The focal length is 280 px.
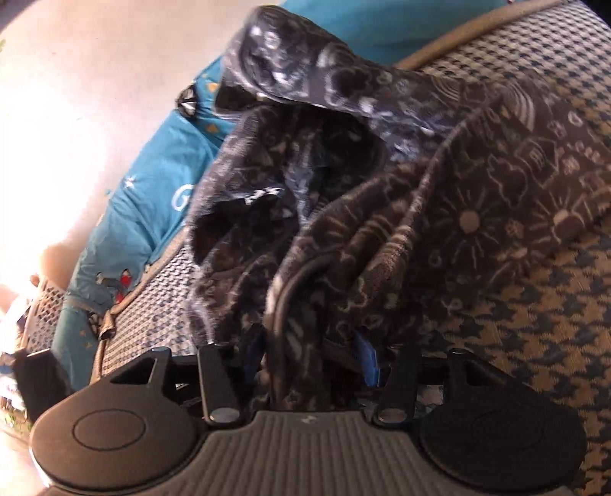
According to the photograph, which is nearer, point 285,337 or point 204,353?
point 204,353

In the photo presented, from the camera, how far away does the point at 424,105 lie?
181 millimetres

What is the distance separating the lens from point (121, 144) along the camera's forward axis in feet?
1.552

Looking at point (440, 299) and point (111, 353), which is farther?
point (111, 353)

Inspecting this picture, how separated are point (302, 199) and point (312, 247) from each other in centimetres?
12.8

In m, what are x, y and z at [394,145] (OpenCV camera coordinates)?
(0.079, -0.109, 0.232)

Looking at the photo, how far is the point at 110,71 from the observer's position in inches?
13.60

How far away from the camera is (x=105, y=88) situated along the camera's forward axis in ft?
1.213

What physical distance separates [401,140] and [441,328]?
15.9cm

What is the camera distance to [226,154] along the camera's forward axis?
0.238 meters

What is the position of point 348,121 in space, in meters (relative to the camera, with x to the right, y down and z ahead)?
(0.039, -0.138, 0.245)

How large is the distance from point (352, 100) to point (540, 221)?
0.547 feet

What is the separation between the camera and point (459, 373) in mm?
72

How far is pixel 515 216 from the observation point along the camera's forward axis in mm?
160

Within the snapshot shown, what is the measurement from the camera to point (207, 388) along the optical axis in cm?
6.8

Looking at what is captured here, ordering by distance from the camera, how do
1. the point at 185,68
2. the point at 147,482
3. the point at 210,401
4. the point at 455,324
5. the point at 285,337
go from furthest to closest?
the point at 185,68, the point at 455,324, the point at 285,337, the point at 210,401, the point at 147,482

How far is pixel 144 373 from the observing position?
7.4 cm

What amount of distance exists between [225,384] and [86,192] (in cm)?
74.1

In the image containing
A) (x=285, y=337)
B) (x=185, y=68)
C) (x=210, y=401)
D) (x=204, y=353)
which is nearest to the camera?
(x=210, y=401)

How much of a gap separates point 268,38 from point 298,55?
0.091 ft

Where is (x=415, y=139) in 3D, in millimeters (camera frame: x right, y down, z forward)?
(91, -107, 210)

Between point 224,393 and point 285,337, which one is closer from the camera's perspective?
point 224,393
